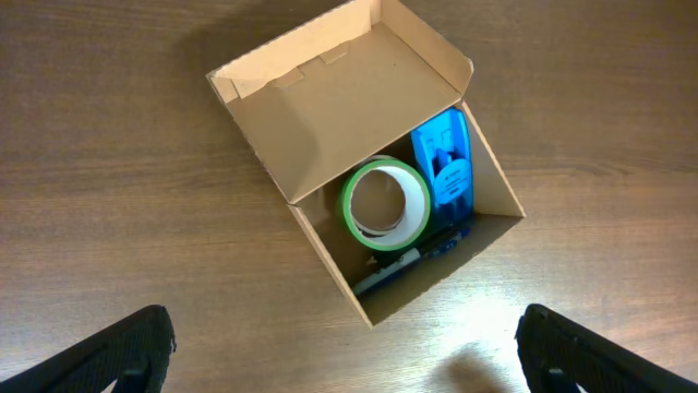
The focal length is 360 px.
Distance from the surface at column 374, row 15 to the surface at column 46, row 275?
Looks like 0.431 metres.
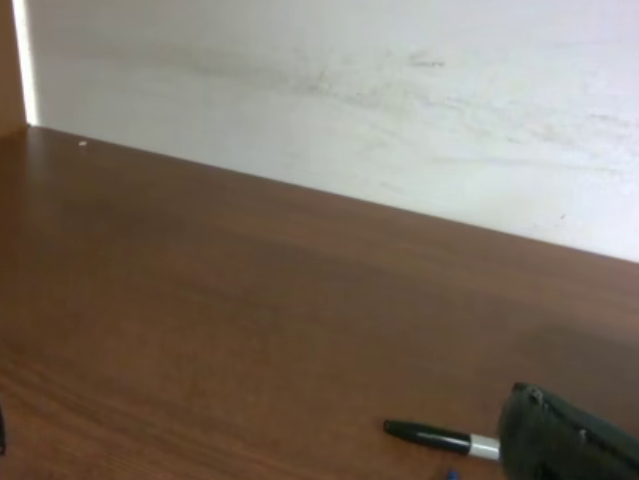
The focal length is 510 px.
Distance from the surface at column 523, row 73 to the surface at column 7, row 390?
Looks like 0.535 metres.
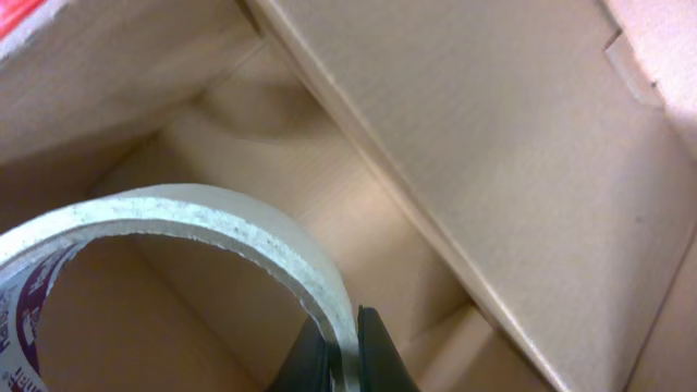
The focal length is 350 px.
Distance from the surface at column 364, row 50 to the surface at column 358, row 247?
Looks like 0.126 metres.
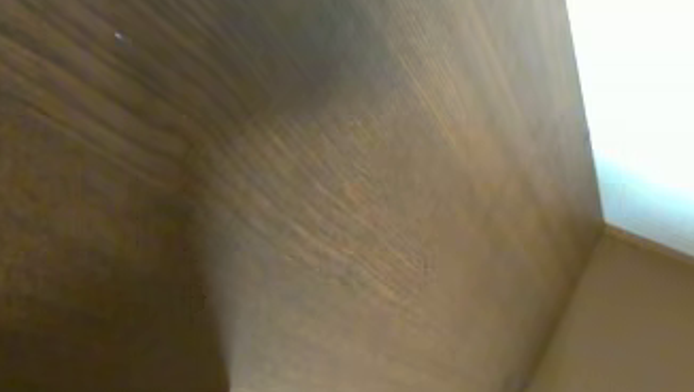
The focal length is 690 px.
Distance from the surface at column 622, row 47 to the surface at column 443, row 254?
Looks like 0.210 metres.
